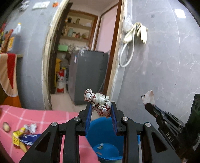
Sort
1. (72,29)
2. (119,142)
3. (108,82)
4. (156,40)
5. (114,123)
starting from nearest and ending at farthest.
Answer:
(114,123) → (119,142) → (156,40) → (108,82) → (72,29)

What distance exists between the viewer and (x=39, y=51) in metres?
0.419

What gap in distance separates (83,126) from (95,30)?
2.118 metres

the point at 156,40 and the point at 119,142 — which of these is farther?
the point at 156,40

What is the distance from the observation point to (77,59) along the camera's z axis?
945mm

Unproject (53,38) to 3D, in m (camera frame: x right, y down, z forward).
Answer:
(-0.414, -0.409, 0.493)

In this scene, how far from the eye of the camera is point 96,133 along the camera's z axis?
40.6 centimetres

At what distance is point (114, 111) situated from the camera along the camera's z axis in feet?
0.320

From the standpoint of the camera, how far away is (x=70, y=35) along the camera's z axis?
1.478 m

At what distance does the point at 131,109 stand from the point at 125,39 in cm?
72.2

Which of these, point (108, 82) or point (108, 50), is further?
point (108, 50)

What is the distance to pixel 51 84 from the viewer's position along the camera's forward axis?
4.139 ft

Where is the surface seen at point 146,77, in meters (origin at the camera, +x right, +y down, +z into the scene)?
(0.429, -0.062, 0.614)

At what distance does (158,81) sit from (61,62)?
161.2cm

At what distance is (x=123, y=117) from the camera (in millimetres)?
82

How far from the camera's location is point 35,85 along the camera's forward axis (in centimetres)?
48.2

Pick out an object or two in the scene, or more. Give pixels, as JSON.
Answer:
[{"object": "crumpled white scrap", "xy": [31, 127]}, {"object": "pink checked cloth", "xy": [37, 116]}]

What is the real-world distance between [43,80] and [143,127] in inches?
27.59
